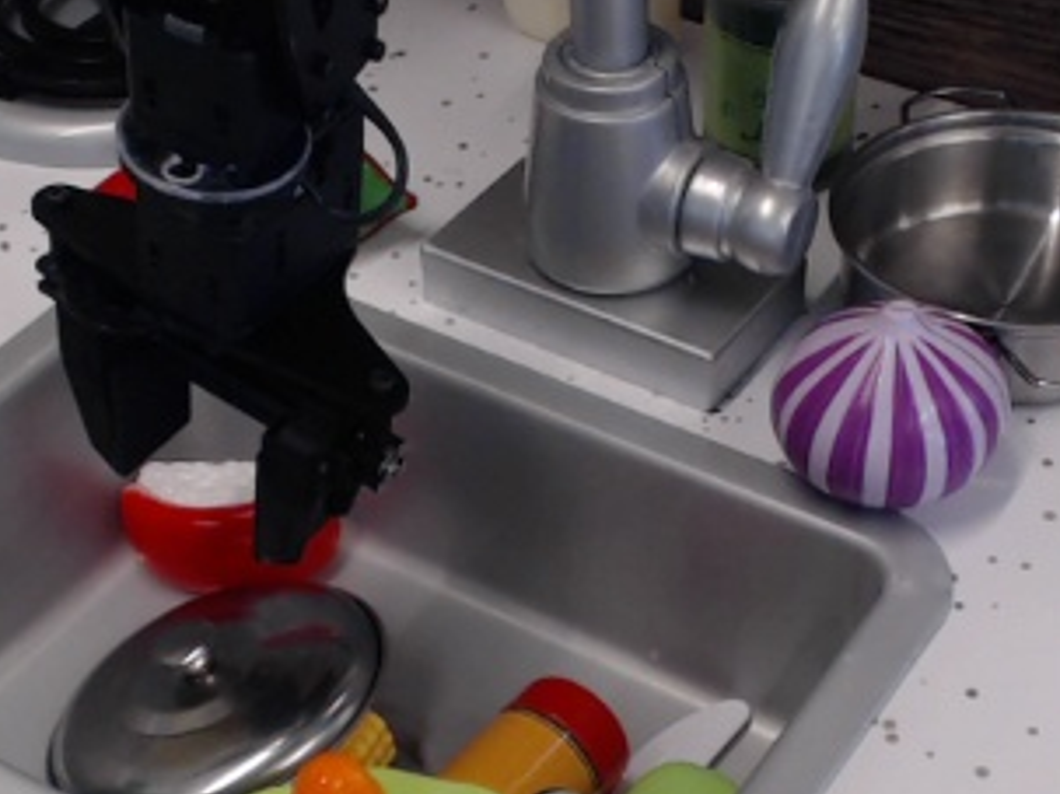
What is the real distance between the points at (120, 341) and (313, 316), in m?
0.055
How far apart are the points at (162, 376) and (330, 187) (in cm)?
8.5
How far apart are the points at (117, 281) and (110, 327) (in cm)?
1.1
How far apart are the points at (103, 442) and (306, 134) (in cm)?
11.3
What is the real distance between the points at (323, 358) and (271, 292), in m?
0.019
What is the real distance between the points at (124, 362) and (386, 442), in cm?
7.5
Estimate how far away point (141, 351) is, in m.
0.515
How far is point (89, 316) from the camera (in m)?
0.491
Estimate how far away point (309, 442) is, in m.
0.473
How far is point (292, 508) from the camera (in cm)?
49.0
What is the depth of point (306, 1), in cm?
40.5
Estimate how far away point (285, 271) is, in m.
0.469
